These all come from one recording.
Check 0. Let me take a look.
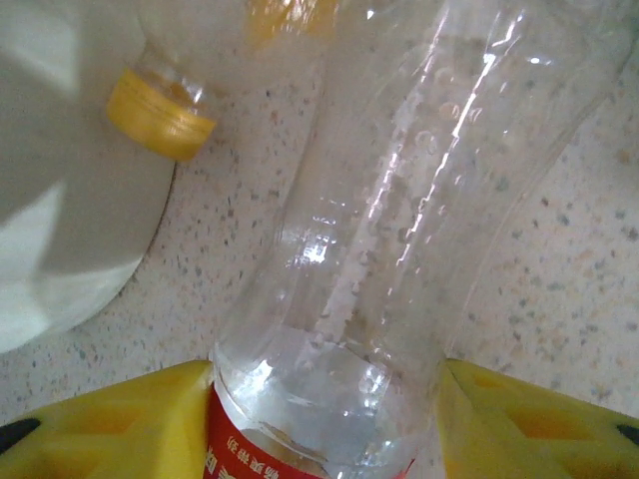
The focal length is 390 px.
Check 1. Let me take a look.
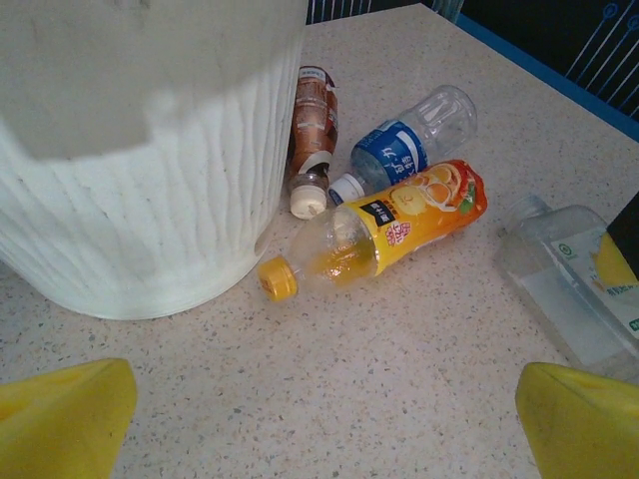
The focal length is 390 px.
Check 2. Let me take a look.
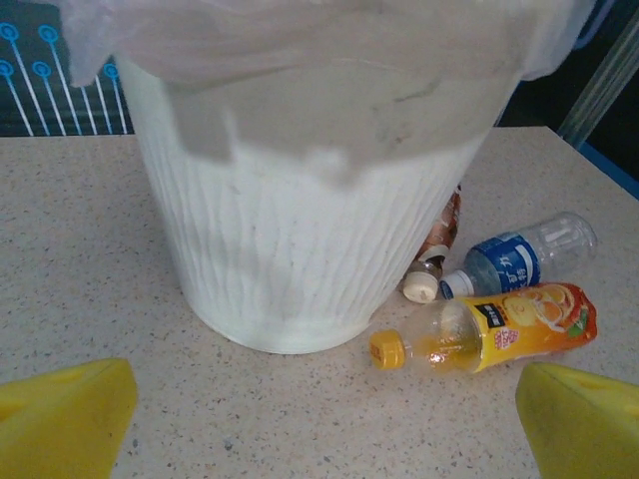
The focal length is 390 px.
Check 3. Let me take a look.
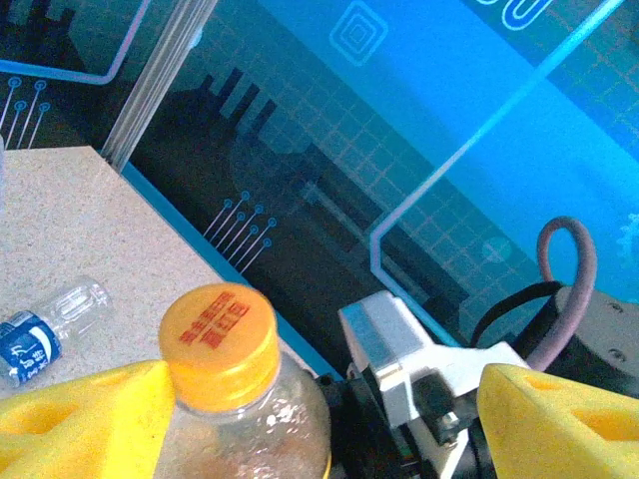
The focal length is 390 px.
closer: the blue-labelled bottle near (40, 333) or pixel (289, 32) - The blue-labelled bottle near (40, 333)
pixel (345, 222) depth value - 0.693 m
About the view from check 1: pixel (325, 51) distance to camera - 0.551 m
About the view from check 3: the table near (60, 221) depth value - 0.588 m
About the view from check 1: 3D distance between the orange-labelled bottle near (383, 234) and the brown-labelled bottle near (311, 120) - 0.147 m
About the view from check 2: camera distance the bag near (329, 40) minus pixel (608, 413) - 0.065 m
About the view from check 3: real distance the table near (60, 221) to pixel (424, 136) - 0.577 m
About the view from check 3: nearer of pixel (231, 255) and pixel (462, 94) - Pixel (462, 94)
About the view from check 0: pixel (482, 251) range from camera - 0.119 m
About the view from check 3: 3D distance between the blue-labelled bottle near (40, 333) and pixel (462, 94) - 0.617 m
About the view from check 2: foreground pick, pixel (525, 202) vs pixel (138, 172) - Pixel (138, 172)
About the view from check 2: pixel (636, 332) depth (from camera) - 0.407 m
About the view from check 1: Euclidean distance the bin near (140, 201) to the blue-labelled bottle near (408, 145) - 0.243 m
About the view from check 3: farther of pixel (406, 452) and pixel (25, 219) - Pixel (25, 219)
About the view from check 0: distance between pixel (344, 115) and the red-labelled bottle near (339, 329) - 0.073 m
